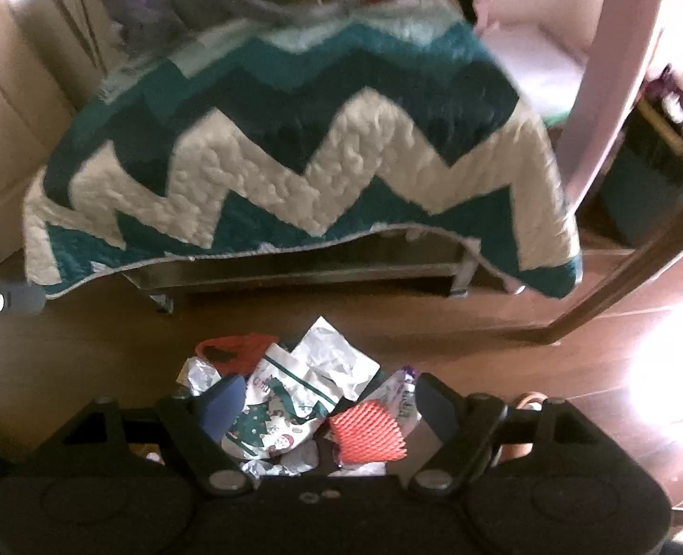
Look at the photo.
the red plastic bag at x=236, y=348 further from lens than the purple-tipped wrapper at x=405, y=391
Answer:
yep
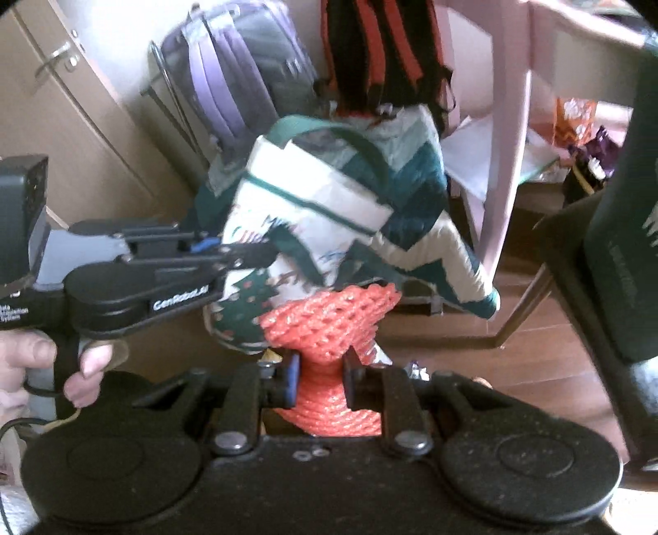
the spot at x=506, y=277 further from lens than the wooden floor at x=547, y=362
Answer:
yep
